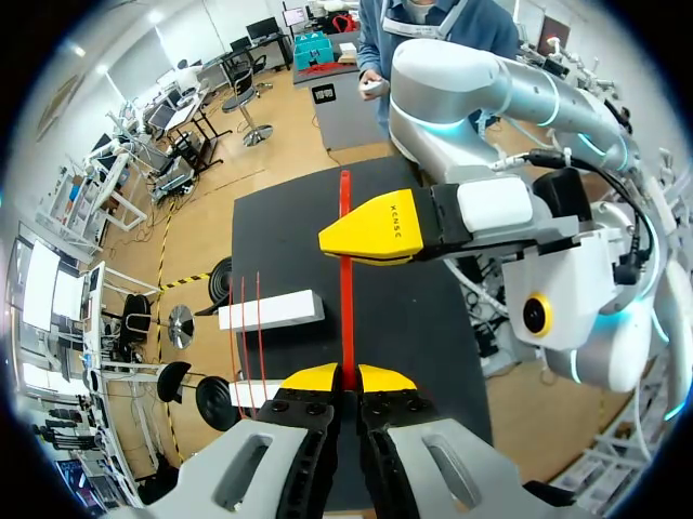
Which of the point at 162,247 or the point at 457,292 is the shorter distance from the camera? the point at 457,292
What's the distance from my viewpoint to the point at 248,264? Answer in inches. 27.9 inches
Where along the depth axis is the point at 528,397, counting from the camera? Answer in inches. 40.3 inches
